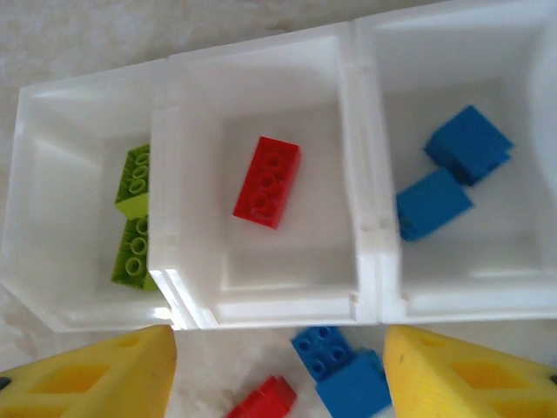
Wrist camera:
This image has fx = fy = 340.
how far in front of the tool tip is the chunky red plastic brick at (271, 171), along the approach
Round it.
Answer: approx. 18 cm
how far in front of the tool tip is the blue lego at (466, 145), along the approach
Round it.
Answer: approx. 15 cm
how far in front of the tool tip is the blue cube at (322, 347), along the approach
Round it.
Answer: approx. 10 cm
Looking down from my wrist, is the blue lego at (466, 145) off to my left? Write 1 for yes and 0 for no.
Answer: 0
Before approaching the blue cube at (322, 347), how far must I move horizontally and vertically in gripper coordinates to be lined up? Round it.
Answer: 3 cm to the right / 11 cm down
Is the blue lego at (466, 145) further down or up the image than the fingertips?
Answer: up
